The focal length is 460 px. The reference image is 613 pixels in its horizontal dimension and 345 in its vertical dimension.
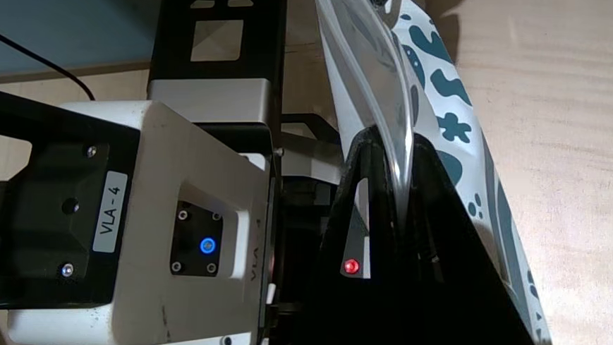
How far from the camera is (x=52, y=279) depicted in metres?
0.222

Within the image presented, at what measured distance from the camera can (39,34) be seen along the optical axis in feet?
3.956

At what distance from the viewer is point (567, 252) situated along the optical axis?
26.2cm

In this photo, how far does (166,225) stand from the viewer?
0.280 meters

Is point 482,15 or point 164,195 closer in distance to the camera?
point 164,195

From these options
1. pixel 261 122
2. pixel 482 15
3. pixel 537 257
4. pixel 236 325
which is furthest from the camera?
pixel 261 122

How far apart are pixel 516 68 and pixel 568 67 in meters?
0.034

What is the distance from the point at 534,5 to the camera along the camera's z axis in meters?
0.305

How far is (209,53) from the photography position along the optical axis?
1.741 feet

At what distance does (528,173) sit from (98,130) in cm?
25.1

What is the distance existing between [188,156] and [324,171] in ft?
1.818

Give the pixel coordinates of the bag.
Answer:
[384, 70]

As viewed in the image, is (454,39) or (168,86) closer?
(454,39)

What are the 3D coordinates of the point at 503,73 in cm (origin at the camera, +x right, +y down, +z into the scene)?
(13.6, -6.9, 29.9)

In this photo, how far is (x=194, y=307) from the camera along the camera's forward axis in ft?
1.054

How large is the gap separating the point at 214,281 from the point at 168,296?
7.2 centimetres

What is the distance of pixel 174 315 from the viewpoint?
294 mm

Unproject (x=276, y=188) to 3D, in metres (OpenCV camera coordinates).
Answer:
(-0.032, 0.017, 0.507)
